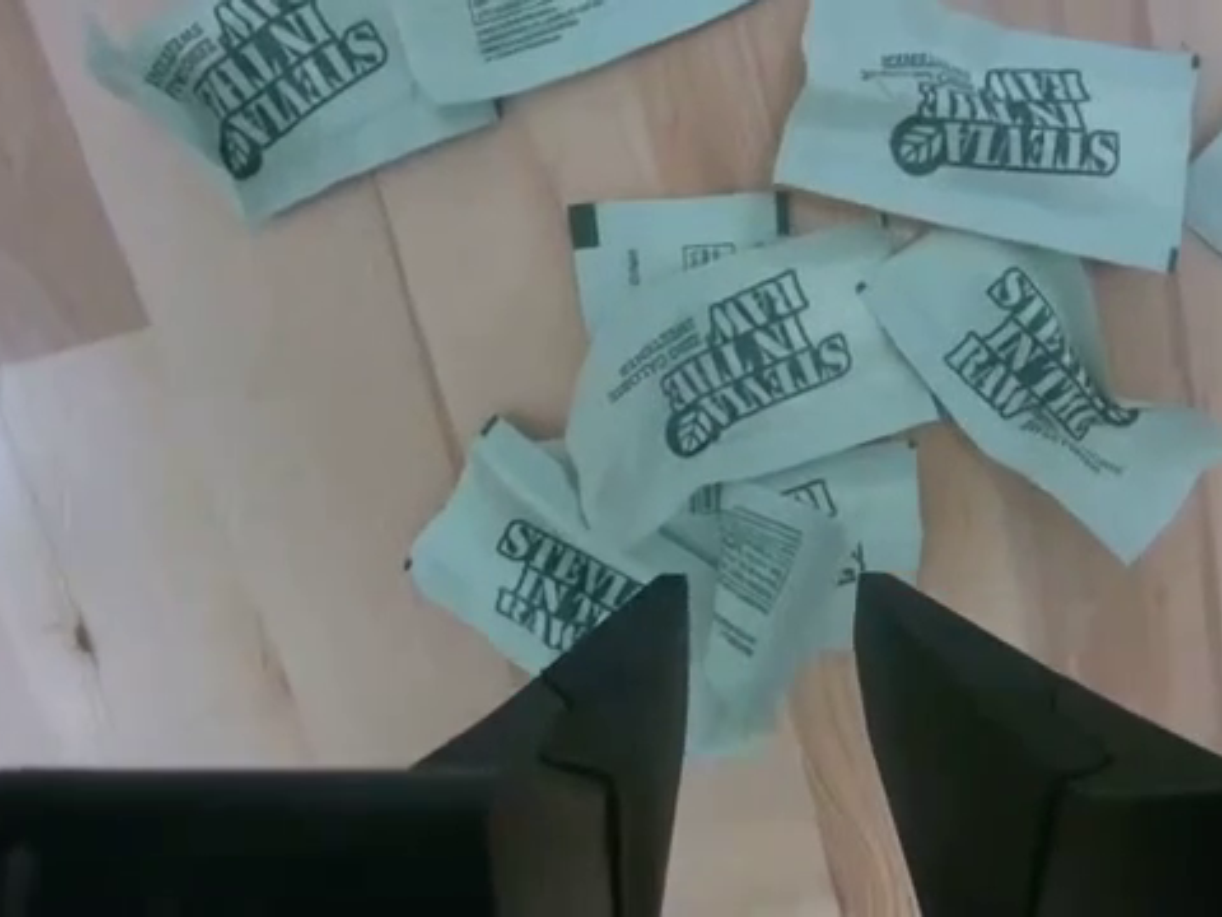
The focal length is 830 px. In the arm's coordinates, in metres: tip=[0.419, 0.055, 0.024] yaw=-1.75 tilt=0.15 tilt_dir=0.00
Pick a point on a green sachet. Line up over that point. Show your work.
Green sachet: at (989, 128)
Spot straight below the gripper: (763, 536)
Error right in the picture ≈ 0.033 m
Error up in the picture ≈ 0.064 m
Picture right, in the arm's axes = (cos(yaw), sin(yaw)) = (cos(-1.75), sin(-1.75)) = (-0.178, -0.984)
Picture up, in the arm's axes = (-sin(yaw), cos(yaw)) = (0.984, -0.178)
Move = error right * picture right + error up * picture up = 0.033 * (-0.178, -0.984) + 0.064 * (0.984, -0.178) = (0.057, -0.044) m
New position = tip + move = (0.419, 0.055) + (0.057, -0.044) = (0.476, 0.011) m
Length of the move = sqrt(0.057^2 + (-0.044)^2) = 0.072 m
Lined up before the move (within 0.02 m)? 0.072 >= 0.02, so no
